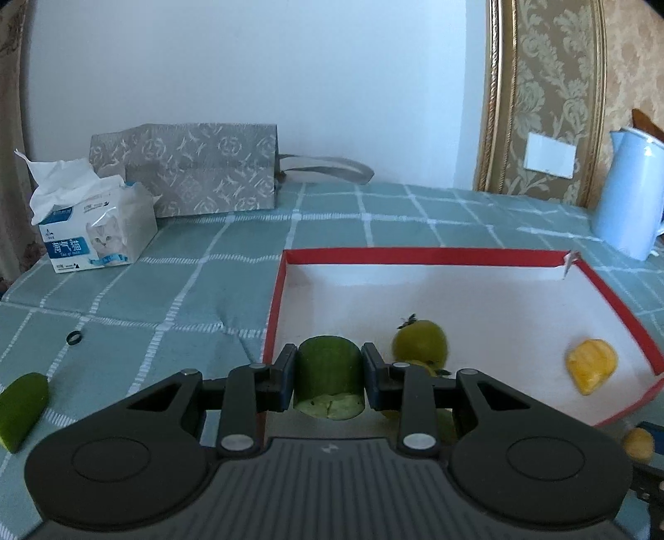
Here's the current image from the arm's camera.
The depth of pixel (551, 256) exceeds that of pixel (145, 335) by 0.07 m.
Pixel (125, 309) and the green cucumber chunk at (327, 374) sit about 0.22 m from each other.
Looking through the camera, the red tray at (419, 254) is about 0.27 m away.
Seen from the camera, the green cucumber chunk at (327, 374) lies at a depth of 0.13 m.
